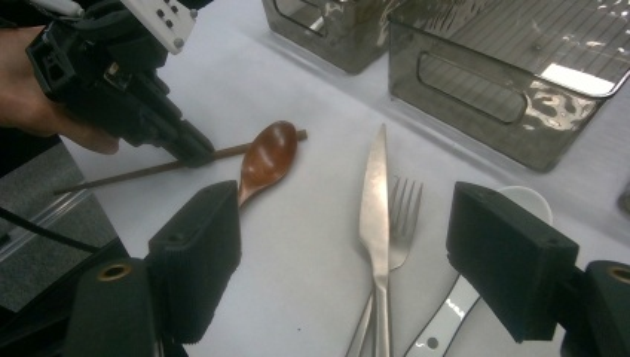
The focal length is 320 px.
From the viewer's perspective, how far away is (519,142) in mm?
230

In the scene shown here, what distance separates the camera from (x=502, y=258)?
3.04 inches

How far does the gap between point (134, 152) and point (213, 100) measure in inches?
3.76

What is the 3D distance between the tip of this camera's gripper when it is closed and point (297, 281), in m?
0.133

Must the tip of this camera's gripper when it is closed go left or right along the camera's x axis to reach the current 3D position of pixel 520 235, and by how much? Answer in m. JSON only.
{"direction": "right", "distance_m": 0.037}

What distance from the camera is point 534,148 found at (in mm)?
223

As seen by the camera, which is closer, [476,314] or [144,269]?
[144,269]

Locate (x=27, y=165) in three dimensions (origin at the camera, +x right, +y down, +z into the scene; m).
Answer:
(-1.174, -0.052, 1.311)

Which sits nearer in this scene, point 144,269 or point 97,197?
point 144,269

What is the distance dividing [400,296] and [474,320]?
1.77 inches

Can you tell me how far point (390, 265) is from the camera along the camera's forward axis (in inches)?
8.62

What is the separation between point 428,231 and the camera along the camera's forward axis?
23.0 cm

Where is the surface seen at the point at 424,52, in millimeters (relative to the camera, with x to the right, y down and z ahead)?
(81, -93, 239)

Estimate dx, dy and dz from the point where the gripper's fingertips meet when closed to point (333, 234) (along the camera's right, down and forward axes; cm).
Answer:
(0.5, 3.5, 12.9)

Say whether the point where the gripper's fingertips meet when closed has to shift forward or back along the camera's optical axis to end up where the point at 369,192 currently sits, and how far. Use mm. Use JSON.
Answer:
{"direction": "forward", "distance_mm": 122}

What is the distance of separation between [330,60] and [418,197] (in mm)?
180

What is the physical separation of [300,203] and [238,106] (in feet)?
0.453

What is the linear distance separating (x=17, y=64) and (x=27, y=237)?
1.236 m

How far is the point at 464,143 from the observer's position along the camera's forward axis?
0.865 ft

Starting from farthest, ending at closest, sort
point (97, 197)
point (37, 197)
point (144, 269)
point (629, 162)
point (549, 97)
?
point (37, 197) > point (97, 197) > point (629, 162) > point (549, 97) > point (144, 269)

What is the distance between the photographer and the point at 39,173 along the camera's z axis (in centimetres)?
127.5

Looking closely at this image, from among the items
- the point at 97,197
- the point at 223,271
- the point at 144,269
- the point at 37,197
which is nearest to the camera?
the point at 144,269

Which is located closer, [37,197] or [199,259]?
[199,259]

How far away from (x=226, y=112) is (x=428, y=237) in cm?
22.9

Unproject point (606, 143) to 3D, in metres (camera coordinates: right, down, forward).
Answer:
(0.220, -0.026, 0.242)

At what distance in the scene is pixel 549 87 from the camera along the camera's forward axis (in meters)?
0.187

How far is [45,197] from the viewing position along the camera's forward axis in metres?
1.205
